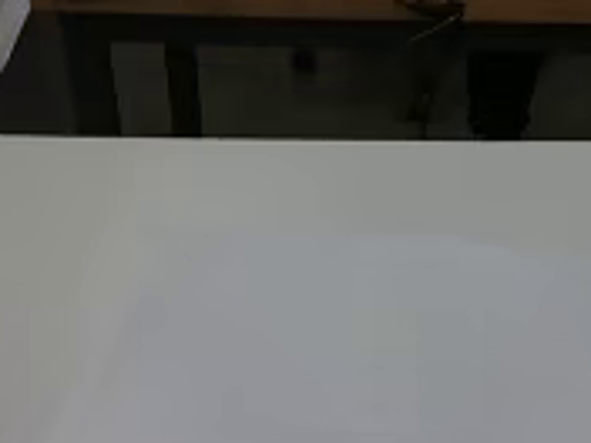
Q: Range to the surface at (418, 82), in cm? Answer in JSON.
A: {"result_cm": 241.6}
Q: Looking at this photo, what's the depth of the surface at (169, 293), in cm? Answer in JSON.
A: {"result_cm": 62.1}
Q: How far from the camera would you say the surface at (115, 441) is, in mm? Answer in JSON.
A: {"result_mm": 523}
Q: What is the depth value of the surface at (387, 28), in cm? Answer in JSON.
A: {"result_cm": 123.2}
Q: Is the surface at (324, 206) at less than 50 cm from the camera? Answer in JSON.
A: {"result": false}
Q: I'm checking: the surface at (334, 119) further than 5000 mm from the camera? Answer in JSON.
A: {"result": false}
